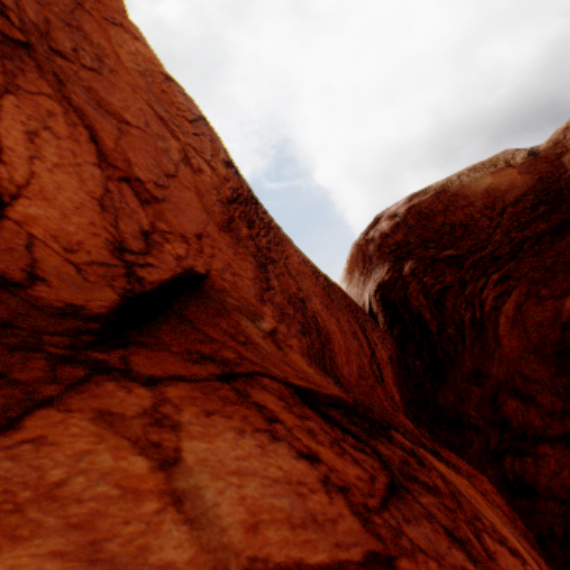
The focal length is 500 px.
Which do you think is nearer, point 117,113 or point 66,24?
point 117,113

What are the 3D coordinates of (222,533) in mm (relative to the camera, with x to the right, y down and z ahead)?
(-249, 1093, 2515)

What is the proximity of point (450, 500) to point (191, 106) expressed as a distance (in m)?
7.94

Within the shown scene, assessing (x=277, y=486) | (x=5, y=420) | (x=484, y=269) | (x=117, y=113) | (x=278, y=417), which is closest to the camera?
(x=5, y=420)

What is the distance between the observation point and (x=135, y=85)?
818 centimetres

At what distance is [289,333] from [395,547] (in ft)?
11.5

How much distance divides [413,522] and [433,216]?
11.6m

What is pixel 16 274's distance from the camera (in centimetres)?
416

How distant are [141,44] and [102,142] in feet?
14.2

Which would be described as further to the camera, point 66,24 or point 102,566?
point 66,24

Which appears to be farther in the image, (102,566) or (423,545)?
(423,545)

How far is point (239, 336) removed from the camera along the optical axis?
532 centimetres

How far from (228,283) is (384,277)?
26.4ft

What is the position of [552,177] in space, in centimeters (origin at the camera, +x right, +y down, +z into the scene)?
(709, -283, 1207)

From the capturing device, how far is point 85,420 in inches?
117

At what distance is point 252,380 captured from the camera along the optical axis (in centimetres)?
425

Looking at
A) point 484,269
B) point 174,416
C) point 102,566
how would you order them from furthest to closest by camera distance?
point 484,269
point 174,416
point 102,566

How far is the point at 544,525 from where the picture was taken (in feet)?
33.3

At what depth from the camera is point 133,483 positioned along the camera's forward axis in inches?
104

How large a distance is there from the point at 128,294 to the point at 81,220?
0.93m

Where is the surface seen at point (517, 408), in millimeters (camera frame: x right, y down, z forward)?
(4917, 2564, 10310)

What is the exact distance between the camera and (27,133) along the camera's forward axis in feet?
16.6

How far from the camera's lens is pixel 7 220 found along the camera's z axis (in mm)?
4463
